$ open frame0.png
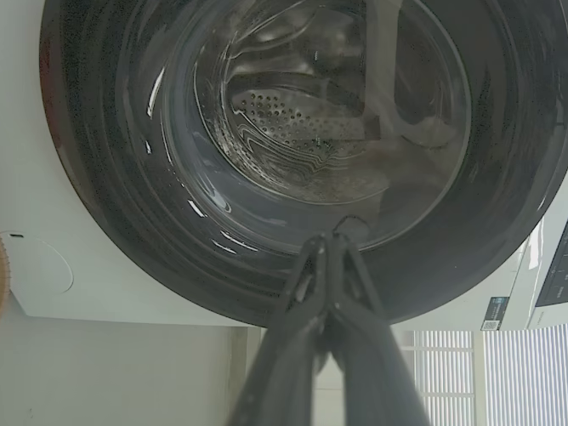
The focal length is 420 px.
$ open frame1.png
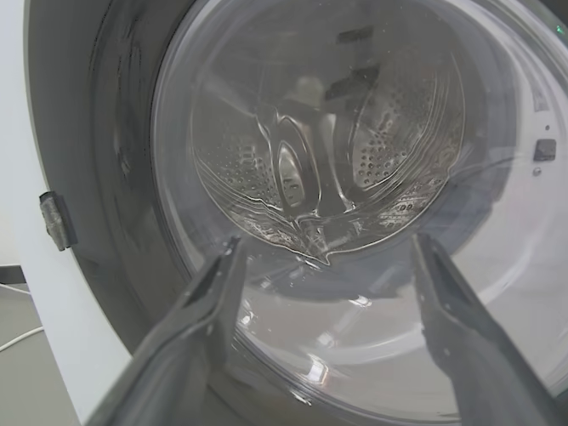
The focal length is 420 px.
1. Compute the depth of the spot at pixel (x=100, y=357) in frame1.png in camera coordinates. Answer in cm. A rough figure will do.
47
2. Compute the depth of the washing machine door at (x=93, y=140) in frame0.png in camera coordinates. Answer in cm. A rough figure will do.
43
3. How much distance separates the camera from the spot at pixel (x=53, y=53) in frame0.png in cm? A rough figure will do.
39
